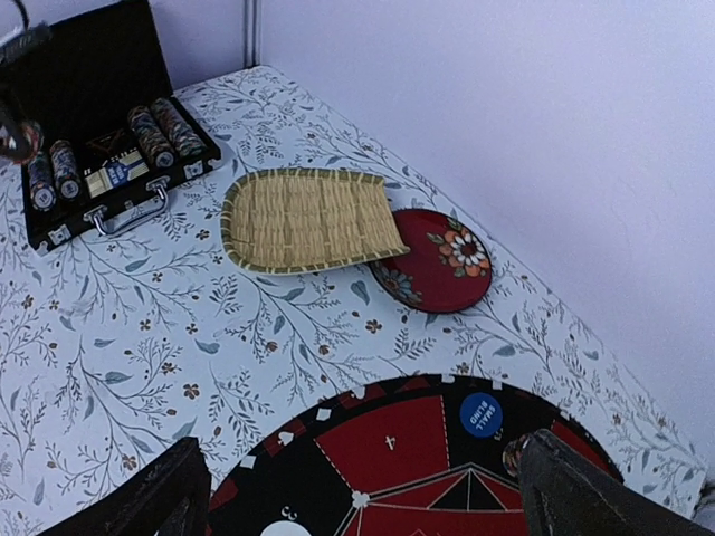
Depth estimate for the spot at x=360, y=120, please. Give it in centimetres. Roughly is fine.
62cm
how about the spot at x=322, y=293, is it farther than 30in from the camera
No
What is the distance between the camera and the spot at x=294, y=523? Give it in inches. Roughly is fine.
11in
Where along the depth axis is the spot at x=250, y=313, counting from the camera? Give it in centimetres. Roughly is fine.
39cm
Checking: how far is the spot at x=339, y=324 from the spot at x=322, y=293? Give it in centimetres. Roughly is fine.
4cm
